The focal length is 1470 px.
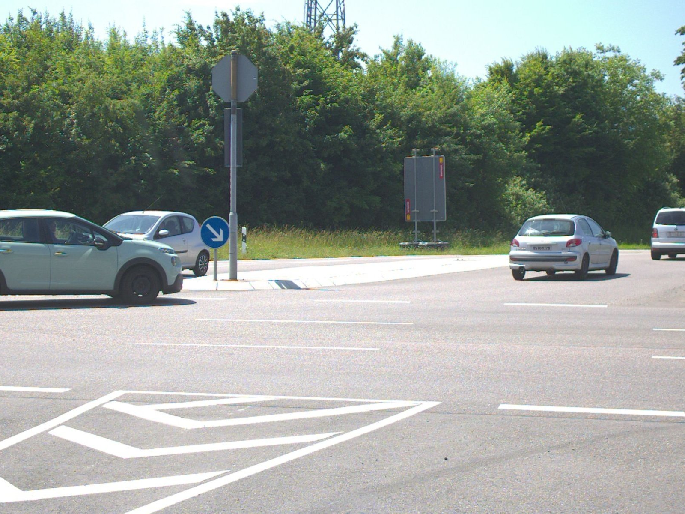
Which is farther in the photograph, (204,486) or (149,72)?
(149,72)

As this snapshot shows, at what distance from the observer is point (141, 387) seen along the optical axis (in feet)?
43.5

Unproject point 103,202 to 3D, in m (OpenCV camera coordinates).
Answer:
(-9.62, -2.18, 58.86)

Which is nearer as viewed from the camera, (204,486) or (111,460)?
(204,486)

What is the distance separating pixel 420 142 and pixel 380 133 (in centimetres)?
481

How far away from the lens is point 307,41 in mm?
62250

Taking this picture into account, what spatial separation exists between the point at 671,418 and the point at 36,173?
46.9m

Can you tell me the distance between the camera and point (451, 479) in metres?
9.01

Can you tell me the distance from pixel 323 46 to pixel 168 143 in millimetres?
10724

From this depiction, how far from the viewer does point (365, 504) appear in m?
8.06

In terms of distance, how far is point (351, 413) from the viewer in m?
11.8

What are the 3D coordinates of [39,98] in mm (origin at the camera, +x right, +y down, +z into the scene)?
(-11922, -6171, 57422)

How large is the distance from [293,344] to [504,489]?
29.1ft

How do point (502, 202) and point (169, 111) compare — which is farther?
point (502, 202)

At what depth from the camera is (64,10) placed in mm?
67132

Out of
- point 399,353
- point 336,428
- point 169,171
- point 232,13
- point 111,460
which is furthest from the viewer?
point 232,13

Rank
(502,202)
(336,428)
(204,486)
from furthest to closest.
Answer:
(502,202) > (336,428) > (204,486)

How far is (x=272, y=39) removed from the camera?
204ft

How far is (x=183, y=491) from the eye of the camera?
840 cm

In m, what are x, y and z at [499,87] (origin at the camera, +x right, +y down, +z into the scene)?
(7.94, -8.53, 74.41)

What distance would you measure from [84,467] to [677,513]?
11.7 feet

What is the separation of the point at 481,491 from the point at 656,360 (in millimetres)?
7831

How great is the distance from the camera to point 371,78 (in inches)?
2787
